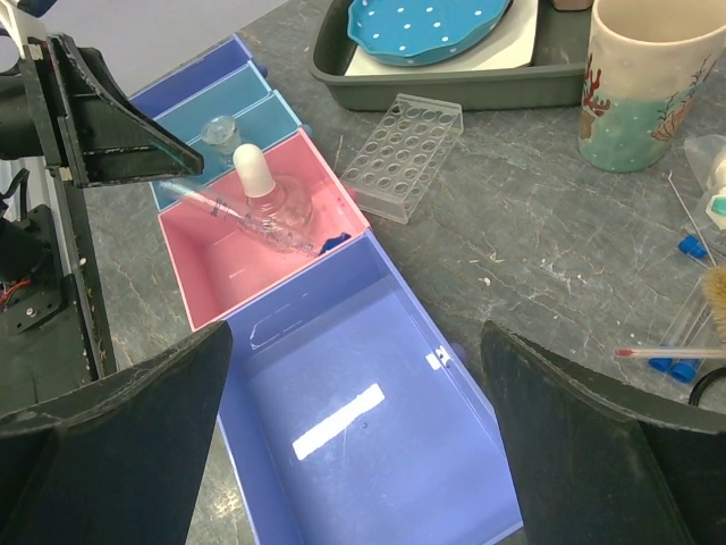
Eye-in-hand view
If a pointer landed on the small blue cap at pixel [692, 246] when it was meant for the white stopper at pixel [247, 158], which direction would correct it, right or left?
left
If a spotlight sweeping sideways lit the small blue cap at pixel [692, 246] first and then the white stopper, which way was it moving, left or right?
left
